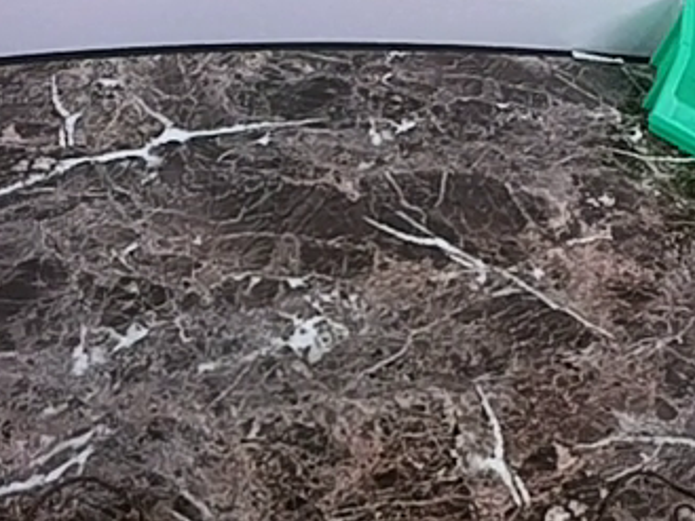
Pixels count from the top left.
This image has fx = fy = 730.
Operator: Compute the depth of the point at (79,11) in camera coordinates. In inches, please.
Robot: 18.8 inches.
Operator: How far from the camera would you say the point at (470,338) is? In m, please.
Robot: 0.401 metres.
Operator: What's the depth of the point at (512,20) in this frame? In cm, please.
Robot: 62.0 centimetres.
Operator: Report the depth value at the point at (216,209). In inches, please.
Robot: 16.3 inches.
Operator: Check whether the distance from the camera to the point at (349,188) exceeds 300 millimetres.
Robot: Yes.
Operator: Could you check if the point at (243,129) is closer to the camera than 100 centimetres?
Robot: Yes.
